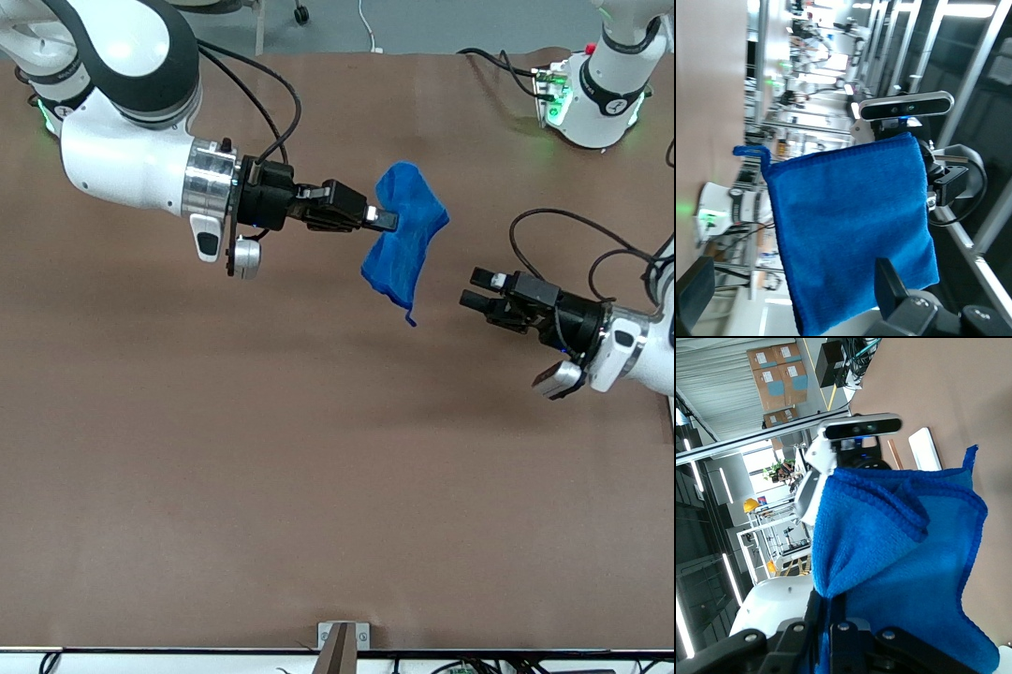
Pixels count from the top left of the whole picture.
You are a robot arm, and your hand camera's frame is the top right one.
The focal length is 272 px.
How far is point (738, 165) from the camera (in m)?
1.521
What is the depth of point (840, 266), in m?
0.204
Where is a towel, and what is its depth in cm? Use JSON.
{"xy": [852, 231], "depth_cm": 20.7}
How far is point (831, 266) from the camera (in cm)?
20.3
